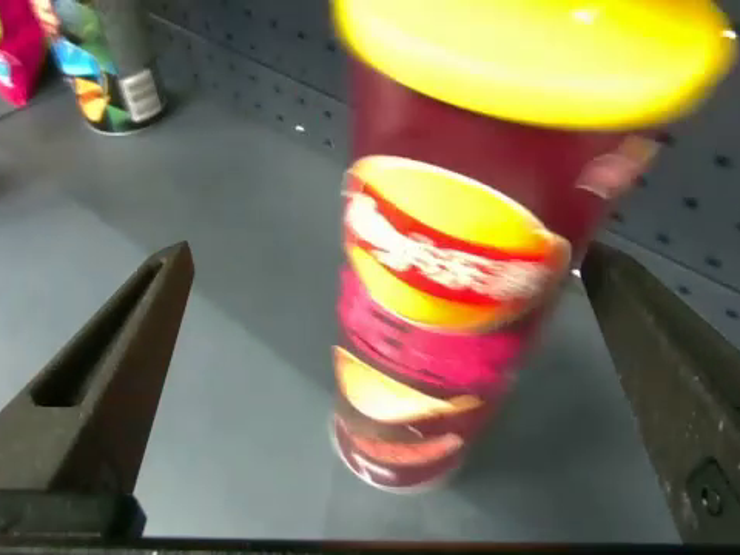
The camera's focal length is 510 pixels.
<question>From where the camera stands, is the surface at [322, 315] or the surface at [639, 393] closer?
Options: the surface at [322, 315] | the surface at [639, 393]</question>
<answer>the surface at [639, 393]</answer>
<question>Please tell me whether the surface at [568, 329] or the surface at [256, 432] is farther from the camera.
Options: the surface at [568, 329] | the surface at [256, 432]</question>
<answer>the surface at [568, 329]</answer>
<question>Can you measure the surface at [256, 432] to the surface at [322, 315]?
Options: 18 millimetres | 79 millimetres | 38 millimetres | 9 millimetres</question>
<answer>79 millimetres</answer>
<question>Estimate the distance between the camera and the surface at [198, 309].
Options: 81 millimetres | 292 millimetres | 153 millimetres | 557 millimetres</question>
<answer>292 millimetres</answer>
